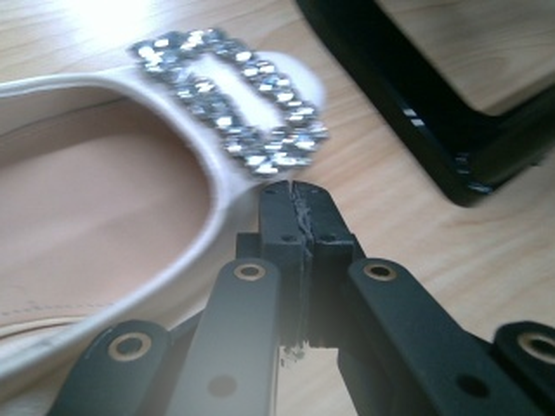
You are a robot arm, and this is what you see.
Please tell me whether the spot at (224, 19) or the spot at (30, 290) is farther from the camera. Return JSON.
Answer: {"result": "spot at (224, 19)"}
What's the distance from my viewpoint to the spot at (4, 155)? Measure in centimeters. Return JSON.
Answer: {"result_cm": 12.2}
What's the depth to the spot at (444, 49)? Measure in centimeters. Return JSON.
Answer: {"result_cm": 22.2}
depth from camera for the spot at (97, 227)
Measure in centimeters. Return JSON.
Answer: {"result_cm": 12.1}
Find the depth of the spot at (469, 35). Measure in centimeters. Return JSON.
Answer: {"result_cm": 23.6}
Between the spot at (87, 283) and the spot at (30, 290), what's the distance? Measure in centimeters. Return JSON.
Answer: {"result_cm": 1.6}
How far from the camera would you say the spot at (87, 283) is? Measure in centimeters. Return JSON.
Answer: {"result_cm": 11.3}
